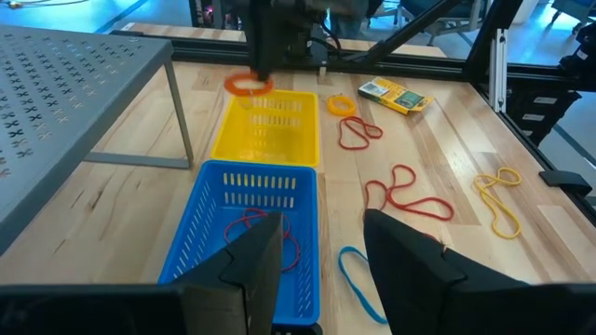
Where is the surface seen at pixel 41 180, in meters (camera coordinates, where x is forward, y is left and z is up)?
(0.145, 0.125, -0.005)

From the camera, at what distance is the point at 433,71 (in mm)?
607

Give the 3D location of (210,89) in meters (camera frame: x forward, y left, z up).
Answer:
(0.519, 0.153, 0.139)

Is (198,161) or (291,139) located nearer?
(198,161)

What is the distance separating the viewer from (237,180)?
0.313 meters

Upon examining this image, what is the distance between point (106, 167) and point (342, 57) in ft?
1.510

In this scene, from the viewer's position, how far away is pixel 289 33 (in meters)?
0.306

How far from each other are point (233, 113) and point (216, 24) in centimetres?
173.5

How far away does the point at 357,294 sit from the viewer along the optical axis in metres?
0.273

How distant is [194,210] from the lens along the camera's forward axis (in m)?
0.266

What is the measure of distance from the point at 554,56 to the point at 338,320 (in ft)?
11.945

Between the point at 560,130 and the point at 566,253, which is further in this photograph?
the point at 560,130

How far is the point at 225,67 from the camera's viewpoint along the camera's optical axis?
586mm

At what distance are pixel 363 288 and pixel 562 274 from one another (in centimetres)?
20.9

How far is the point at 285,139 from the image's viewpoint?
1.412 feet

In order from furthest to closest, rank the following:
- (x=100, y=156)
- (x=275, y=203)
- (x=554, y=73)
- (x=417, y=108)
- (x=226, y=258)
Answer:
(x=554, y=73), (x=417, y=108), (x=100, y=156), (x=275, y=203), (x=226, y=258)

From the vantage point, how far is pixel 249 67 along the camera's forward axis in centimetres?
59.6

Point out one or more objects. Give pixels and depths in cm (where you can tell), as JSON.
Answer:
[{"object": "blue basket", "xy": [216, 244]}, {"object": "yellow basket", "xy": [265, 130], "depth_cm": 44.0}]
